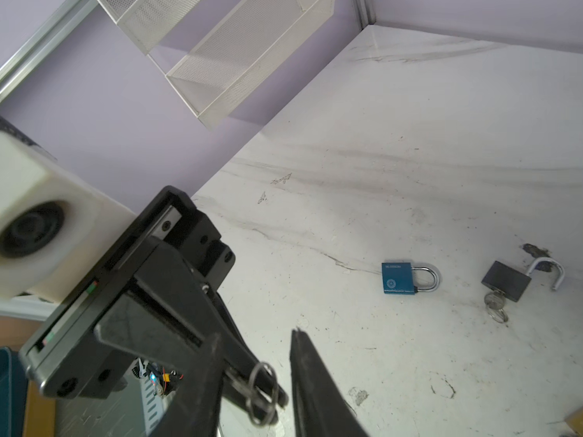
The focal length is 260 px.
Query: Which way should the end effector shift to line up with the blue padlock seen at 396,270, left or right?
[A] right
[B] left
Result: [A] right
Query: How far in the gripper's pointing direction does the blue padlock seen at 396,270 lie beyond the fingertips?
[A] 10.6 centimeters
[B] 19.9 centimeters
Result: [B] 19.9 centimeters
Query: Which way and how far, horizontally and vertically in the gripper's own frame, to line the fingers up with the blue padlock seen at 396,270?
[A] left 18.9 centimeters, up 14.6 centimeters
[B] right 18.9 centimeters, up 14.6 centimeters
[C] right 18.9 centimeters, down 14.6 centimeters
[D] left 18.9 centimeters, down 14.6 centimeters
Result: [C] right 18.9 centimeters, down 14.6 centimeters
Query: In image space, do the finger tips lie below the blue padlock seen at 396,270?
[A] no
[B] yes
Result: [B] yes
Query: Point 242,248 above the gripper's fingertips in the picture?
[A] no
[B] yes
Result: [B] yes
